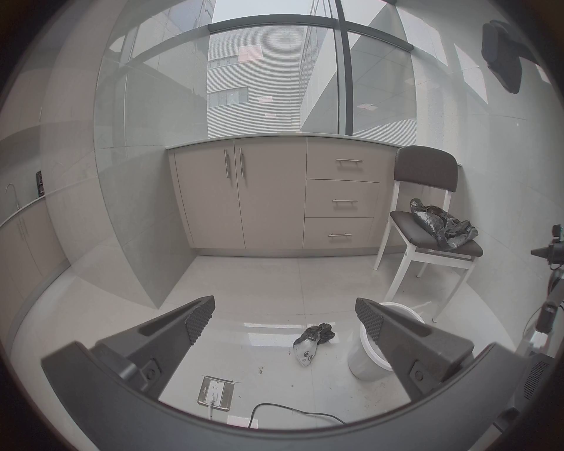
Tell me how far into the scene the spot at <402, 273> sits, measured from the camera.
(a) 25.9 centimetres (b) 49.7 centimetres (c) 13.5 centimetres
b
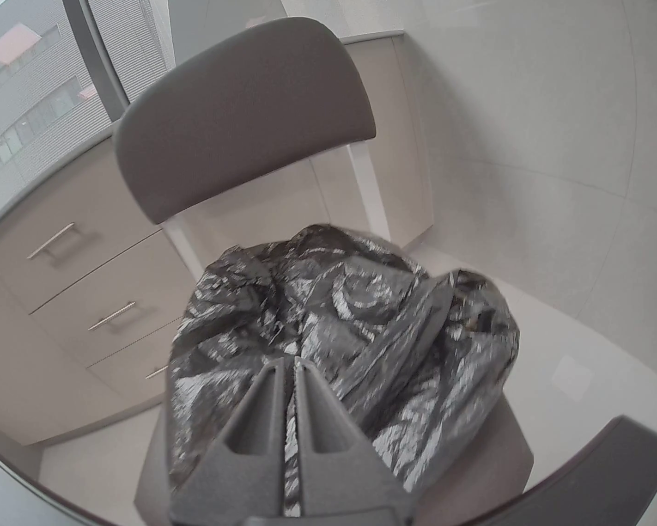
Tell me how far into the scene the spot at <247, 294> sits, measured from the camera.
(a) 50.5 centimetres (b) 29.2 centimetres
b
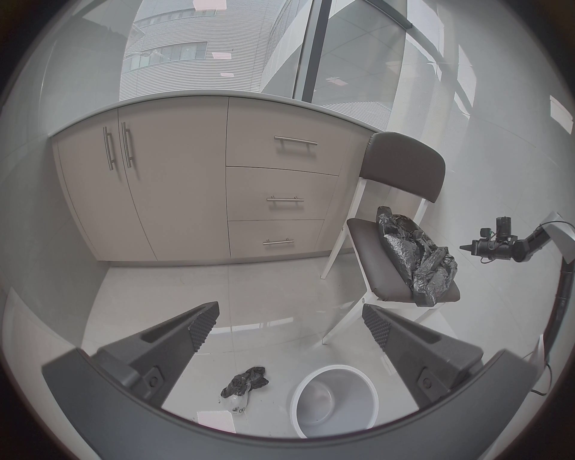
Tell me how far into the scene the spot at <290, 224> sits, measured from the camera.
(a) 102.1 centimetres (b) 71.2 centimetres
b
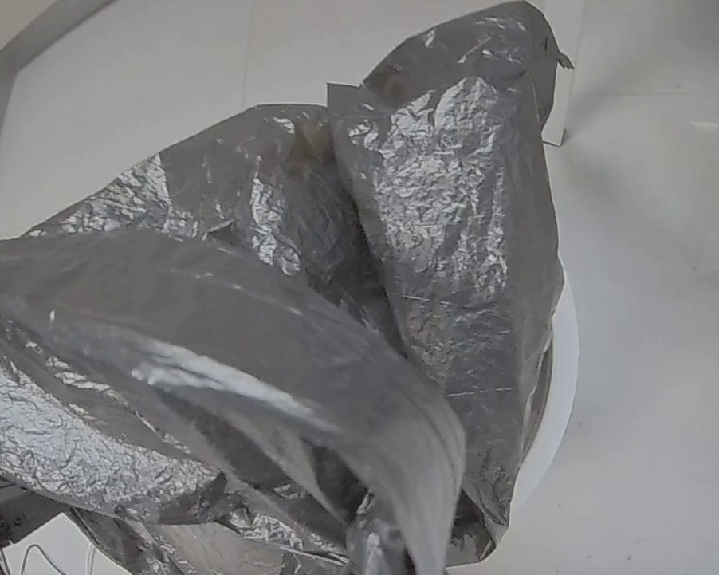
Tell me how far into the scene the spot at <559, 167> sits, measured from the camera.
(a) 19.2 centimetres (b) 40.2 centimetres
b
